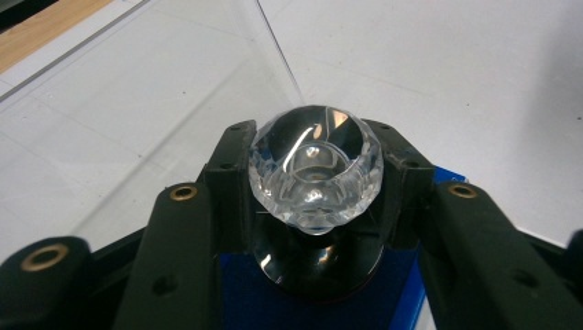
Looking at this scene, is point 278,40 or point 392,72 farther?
point 278,40

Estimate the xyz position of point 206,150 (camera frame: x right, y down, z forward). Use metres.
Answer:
(-0.049, -0.009, 0.173)

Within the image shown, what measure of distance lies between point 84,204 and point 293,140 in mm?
131

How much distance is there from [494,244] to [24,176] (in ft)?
0.74

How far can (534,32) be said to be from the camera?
21.2 cm

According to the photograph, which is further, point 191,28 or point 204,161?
point 191,28

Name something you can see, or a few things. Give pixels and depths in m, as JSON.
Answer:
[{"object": "stamp", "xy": [314, 171], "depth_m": 0.090}]

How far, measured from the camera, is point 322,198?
0.09m

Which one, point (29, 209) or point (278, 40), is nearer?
point (29, 209)

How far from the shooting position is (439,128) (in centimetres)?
17.1

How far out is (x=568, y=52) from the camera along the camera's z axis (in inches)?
7.82

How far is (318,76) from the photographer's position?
201mm

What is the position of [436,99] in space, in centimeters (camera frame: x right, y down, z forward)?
(8.9, -4.1, 18.3)

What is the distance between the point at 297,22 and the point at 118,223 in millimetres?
191

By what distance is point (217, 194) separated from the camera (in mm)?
80

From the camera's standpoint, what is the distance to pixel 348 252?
0.10 metres

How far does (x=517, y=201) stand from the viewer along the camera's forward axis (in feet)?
0.47
